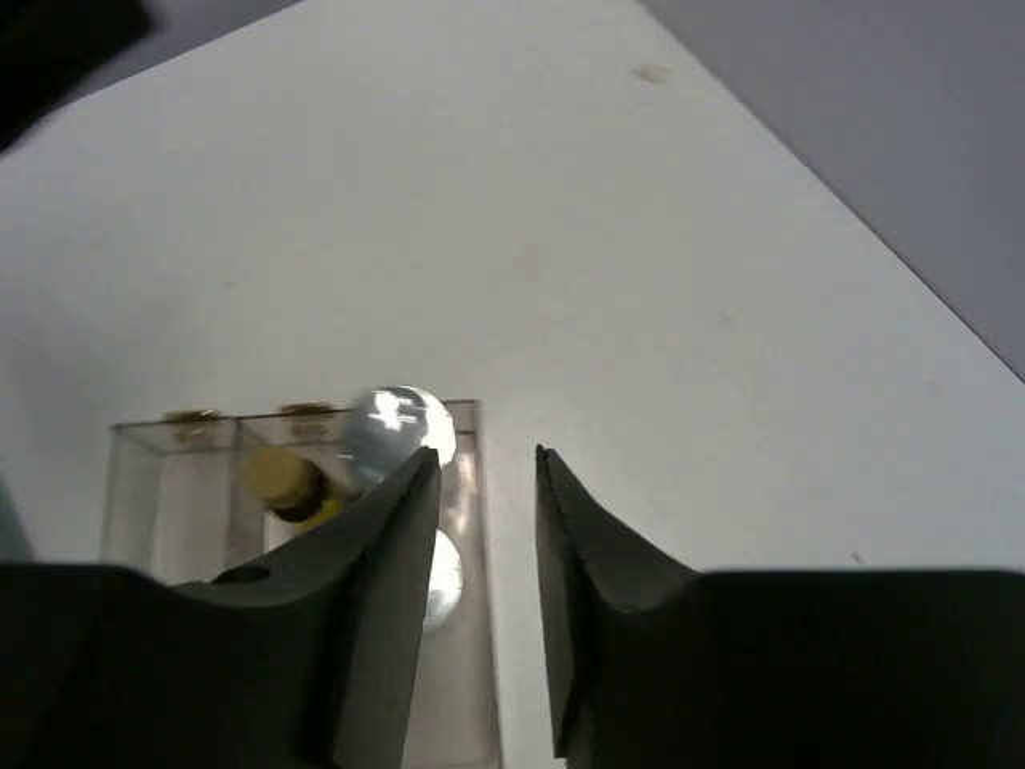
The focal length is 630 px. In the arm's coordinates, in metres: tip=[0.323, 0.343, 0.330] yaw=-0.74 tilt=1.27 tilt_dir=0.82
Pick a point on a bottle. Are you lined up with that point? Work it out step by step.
Bottle: at (293, 487)
Spot straight below the gripper: (480, 584)
Error right in the image ~ -0.092 m
Error up in the image ~ 0.030 m
Image right, in the arm's axes = (cos(yaw), sin(yaw)) = (cos(-0.74), sin(-0.74)) = (0.738, -0.674)
Image up, in the arm's axes = (-sin(yaw), cos(yaw)) = (0.674, 0.738)
Move = error right * image right + error up * image up = -0.092 * (0.738, -0.674) + 0.030 * (0.674, 0.738) = (-0.048, 0.084) m
Goal = tip + move = (0.323, 0.343) + (-0.048, 0.084) = (0.275, 0.427) m
Length of the move = sqrt((-0.048)**2 + 0.084**2) = 0.097 m
Lined up (within 0.02 m)? 0.097 >= 0.02, so no
